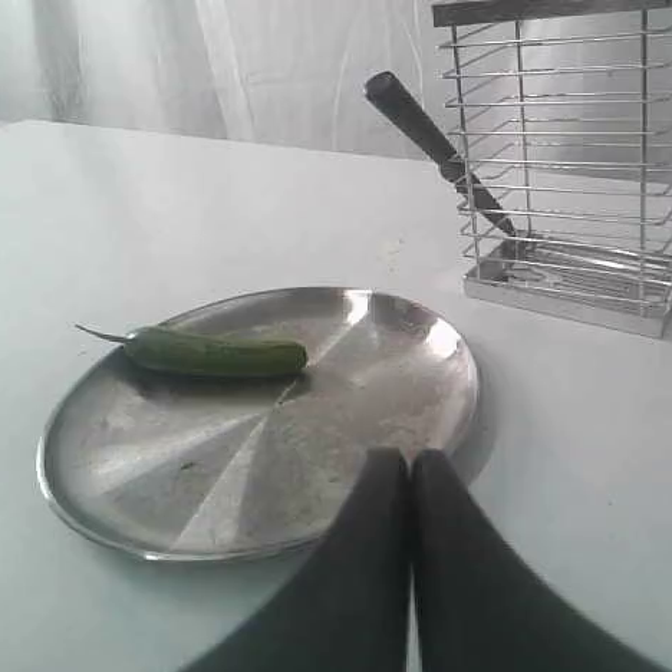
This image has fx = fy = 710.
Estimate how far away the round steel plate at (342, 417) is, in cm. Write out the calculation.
Actual span ≈ 26.4 cm
Edges: (47, 500), (468, 345)
Apparent span = √((468 - 47)² + (500 - 345)²) = 449 px
Depth = focal length · actual span / apparent span = 710 · 26.4 / 449 = 41.7 cm
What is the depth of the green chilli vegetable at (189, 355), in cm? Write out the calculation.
Actual span ≈ 3.1 cm
Edges: (187, 377), (193, 332)
Apparent span = √((193 - 187)² + (377 - 332)²) = 45 px
Depth = focal length · actual span / apparent span = 710 · 3.1 / 45 = 48.9 cm
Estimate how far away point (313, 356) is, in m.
0.503
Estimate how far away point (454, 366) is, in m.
0.470
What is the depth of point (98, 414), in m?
0.448
